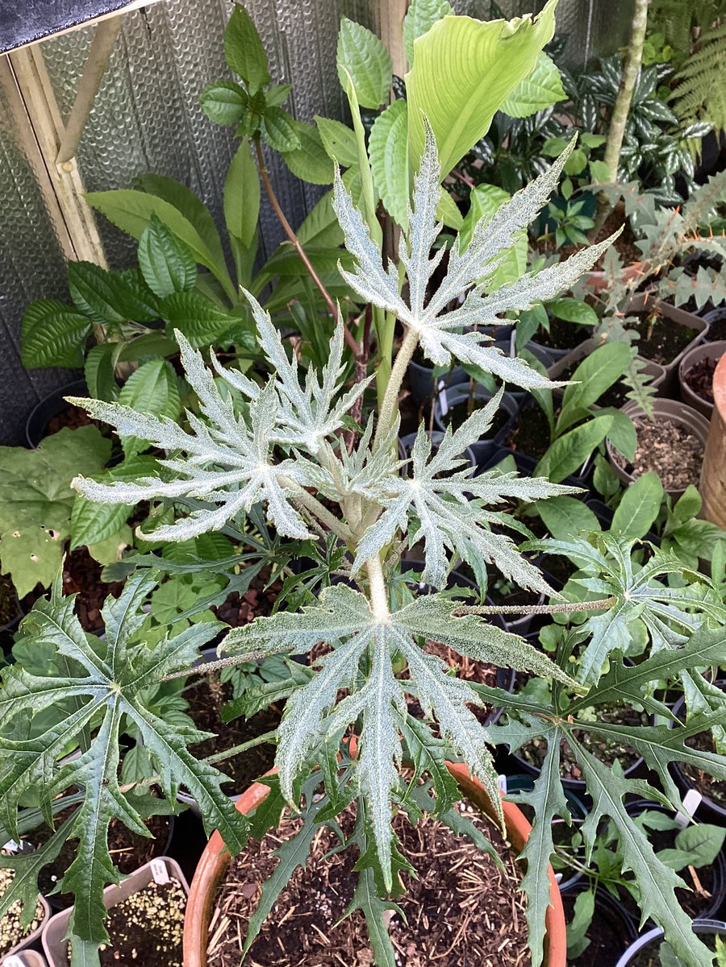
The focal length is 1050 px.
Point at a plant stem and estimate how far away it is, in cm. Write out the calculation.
Position in the image: (299, 247)
Edge pixels: (255, 141), (355, 354)
Apparent size = √((355 − 255)² + (354 − 141)²) = 235 px
True size ≈ 27.7 cm
Distance = focal length × true size / apparent size = 1050 × 27.7 / 235 = 123.8 cm
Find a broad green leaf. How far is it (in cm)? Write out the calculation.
Position in the image: (168, 213)
Edge pixels: (90, 192), (233, 287)
Apparent size = √((233 − 90)² + (287 − 192)²) = 172 px
True size ≈ 21.2 cm
Distance = focal length × true size / apparent size = 1050 × 21.2 / 172 = 129.4 cm
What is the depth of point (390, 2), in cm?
144.8
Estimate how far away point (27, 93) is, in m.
1.248
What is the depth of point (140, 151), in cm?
141.0
